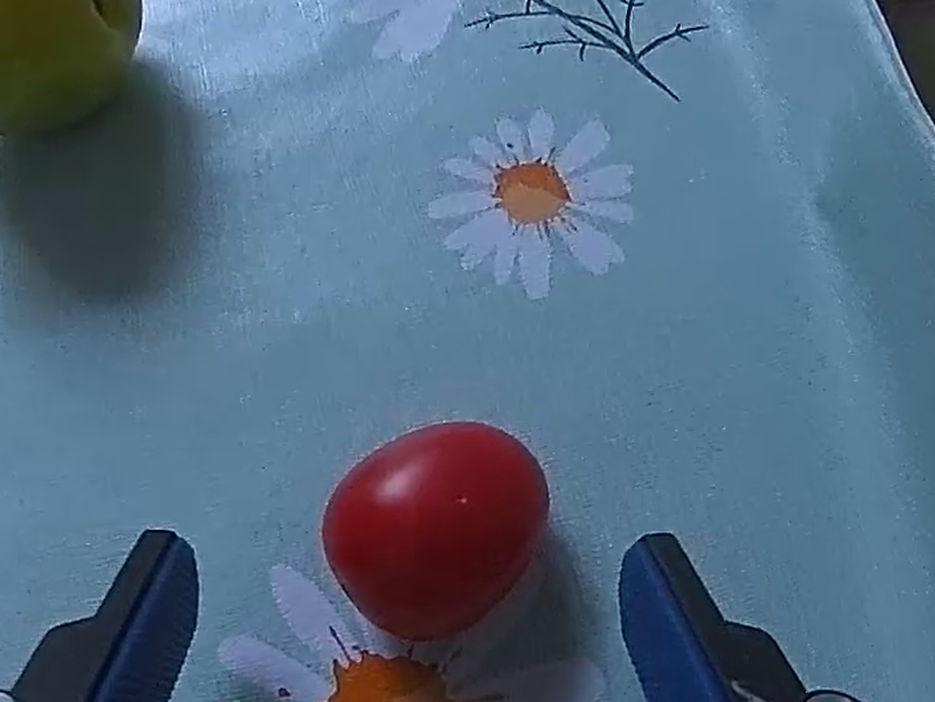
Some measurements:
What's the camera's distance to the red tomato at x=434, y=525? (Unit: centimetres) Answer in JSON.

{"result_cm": 11.3}

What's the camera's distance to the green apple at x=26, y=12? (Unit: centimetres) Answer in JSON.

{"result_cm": 14.2}

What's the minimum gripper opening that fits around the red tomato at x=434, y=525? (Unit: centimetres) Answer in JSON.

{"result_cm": 3.4}

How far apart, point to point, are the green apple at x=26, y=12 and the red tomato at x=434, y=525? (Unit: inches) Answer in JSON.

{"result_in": 4.9}

